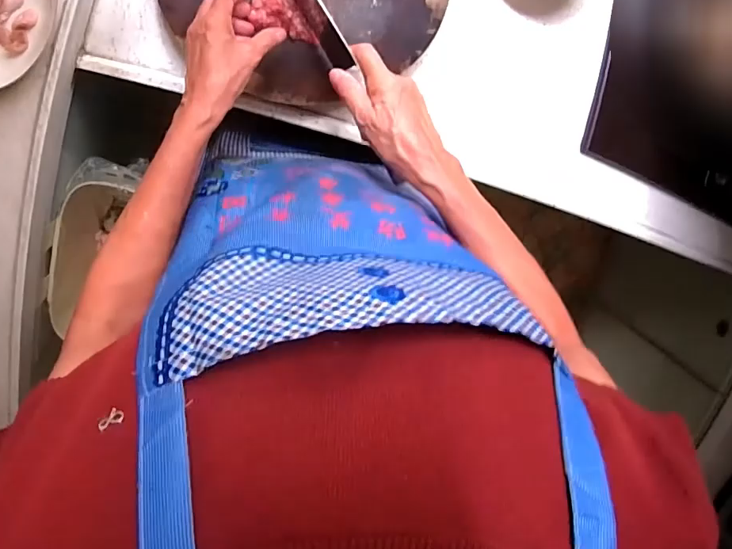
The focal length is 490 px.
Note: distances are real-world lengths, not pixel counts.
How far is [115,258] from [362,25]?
0.34m

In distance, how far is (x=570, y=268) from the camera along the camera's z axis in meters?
1.75

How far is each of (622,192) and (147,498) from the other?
70.8 cm

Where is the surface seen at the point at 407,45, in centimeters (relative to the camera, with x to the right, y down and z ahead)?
(5.1, -24.0, 47.8)

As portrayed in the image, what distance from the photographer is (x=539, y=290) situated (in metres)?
0.40

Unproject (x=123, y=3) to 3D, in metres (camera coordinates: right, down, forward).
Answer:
(-0.260, -0.295, 0.425)

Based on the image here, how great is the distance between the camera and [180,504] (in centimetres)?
16.1

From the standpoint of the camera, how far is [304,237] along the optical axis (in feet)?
0.96

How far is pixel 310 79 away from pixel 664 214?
0.60m

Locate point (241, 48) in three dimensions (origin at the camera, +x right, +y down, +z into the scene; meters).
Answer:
(-0.101, -0.189, 0.367)

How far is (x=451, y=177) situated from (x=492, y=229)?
2.16 inches

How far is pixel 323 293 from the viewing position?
0.776 ft

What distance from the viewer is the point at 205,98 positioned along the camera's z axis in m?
0.35

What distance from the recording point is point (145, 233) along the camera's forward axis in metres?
0.35

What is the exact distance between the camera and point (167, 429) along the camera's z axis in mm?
183

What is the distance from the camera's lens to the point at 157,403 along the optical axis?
0.19 metres
